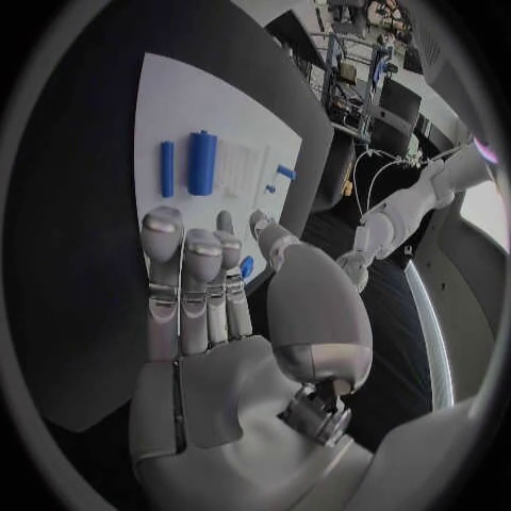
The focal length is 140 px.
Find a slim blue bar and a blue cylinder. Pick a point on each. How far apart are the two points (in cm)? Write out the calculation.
Slim blue bar: at (167, 148), depth ≈ 12.6 cm
Blue cylinder: at (202, 146), depth ≈ 14.0 cm
Difference in the image plane ≈ 3.8 cm
Depth difference = 14.0 − 12.6 = 1.4 cm
Total distance = √(difference in the image plane² + depth difference²) = √(3.8² + 1.4²) = 4.0 cm
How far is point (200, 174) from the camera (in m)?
0.15
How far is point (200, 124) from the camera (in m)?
0.14
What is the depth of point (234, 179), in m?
0.23
